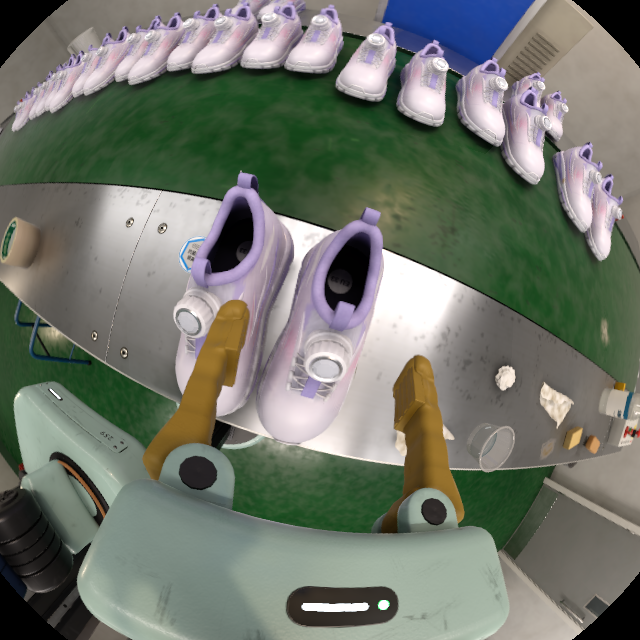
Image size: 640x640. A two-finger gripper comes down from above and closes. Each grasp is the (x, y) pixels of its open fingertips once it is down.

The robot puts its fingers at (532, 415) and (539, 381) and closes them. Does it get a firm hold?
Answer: No

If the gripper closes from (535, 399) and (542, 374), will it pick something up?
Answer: No

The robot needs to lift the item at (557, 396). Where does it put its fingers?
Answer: [[551, 408], [558, 386]]

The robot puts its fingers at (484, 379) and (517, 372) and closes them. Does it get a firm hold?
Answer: Yes

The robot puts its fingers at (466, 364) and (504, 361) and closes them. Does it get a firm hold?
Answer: No

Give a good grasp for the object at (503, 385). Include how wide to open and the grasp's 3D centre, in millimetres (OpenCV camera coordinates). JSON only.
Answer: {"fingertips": [[497, 396], [506, 358]], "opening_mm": 56, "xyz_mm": [263, 83, 280]}

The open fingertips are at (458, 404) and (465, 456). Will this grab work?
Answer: No

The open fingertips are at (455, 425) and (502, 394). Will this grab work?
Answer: No

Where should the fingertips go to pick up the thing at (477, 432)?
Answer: [[462, 449], [503, 422]]

